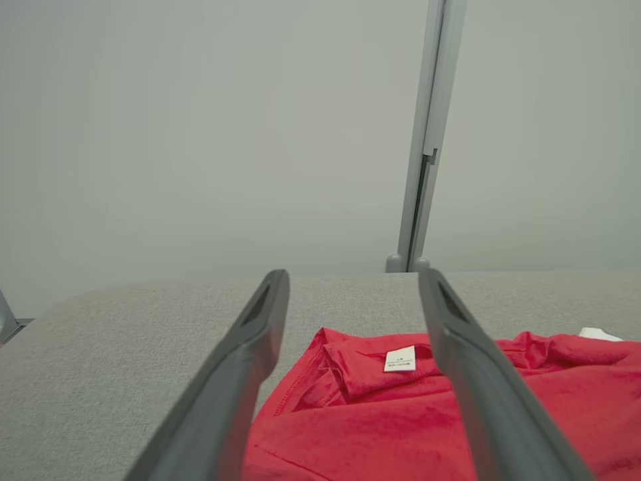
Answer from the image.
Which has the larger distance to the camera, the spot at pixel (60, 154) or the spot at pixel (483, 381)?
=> the spot at pixel (60, 154)
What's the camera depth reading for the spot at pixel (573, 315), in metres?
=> 0.37 metres
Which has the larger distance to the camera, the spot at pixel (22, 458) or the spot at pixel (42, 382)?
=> the spot at pixel (42, 382)
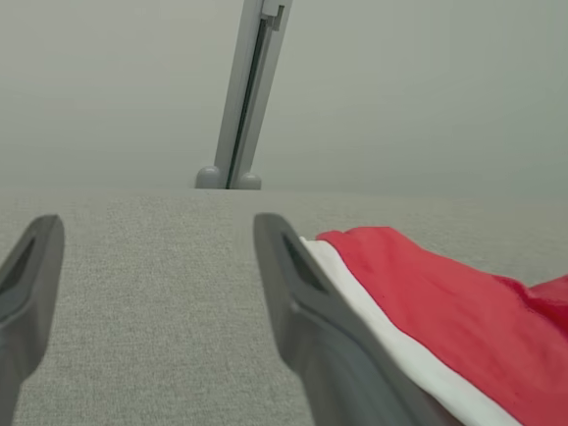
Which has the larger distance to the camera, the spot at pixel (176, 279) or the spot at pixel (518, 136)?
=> the spot at pixel (518, 136)
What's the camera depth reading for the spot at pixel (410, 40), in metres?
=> 0.79 metres
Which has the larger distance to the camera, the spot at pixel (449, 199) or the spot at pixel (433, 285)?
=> the spot at pixel (449, 199)
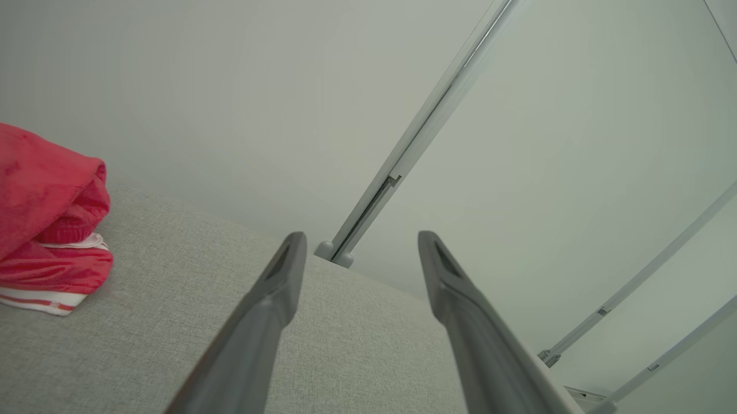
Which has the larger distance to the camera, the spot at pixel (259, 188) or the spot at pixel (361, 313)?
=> the spot at pixel (259, 188)
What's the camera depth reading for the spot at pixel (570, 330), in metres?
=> 1.12 metres
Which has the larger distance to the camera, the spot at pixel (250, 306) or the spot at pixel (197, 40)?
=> the spot at pixel (197, 40)
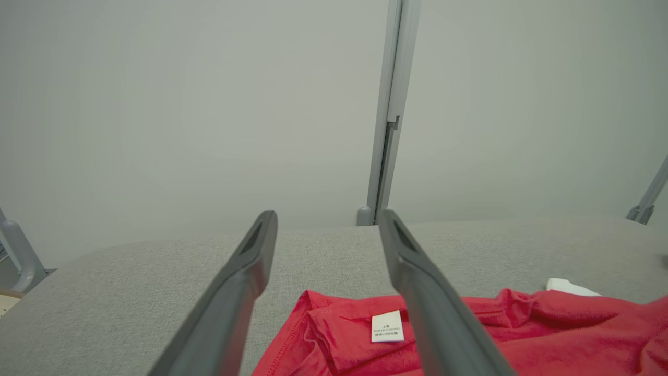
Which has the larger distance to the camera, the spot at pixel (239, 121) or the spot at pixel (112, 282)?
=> the spot at pixel (239, 121)
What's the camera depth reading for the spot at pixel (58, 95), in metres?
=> 0.53 metres
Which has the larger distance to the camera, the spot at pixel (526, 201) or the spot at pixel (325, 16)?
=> the spot at pixel (526, 201)
